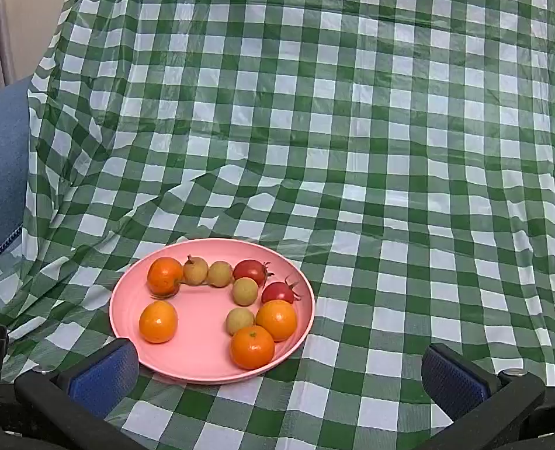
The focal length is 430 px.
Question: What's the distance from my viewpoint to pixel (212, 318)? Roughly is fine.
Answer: 42 centimeters

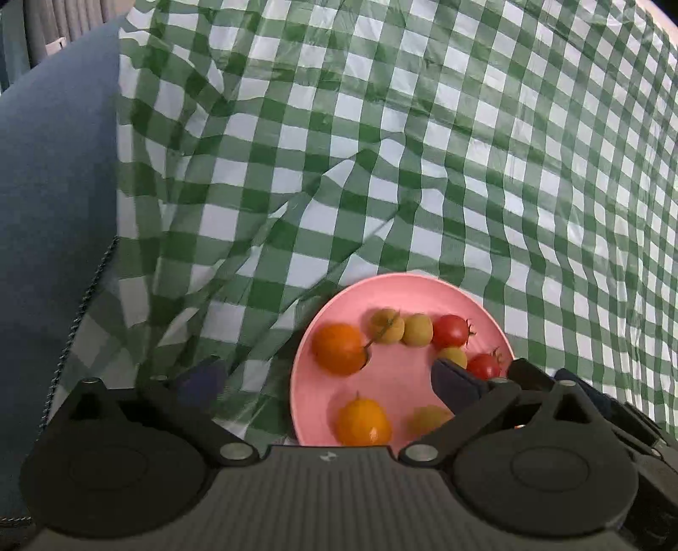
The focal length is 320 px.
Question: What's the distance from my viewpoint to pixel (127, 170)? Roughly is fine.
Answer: 18 centimeters

